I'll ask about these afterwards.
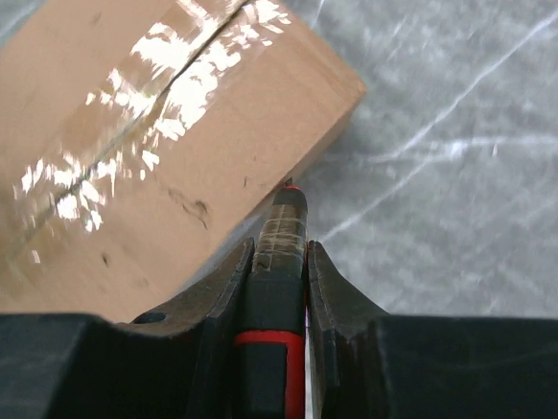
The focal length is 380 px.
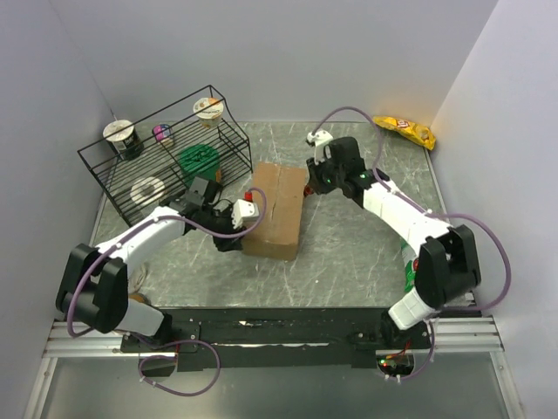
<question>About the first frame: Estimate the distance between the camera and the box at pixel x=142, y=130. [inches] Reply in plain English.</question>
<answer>8.0 inches.</answer>
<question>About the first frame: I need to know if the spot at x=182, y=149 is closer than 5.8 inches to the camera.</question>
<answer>nope</answer>
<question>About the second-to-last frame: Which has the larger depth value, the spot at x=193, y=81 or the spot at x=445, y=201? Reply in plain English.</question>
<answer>Probably the spot at x=445, y=201.</answer>
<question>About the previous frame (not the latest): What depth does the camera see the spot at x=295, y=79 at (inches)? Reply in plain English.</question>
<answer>The spot at x=295, y=79 sits about 7.8 inches away.</answer>
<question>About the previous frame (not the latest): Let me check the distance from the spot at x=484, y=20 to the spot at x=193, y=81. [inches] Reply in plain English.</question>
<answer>roughly 9.6 inches</answer>
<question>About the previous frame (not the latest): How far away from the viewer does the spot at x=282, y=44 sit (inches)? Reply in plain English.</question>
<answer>I'd say 7.8 inches.</answer>
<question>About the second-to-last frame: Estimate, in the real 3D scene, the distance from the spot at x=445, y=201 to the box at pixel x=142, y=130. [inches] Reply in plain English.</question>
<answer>Roughly 8.9 inches.</answer>
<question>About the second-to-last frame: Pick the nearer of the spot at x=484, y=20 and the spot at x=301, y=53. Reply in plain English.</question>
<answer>Should be the spot at x=301, y=53.</answer>
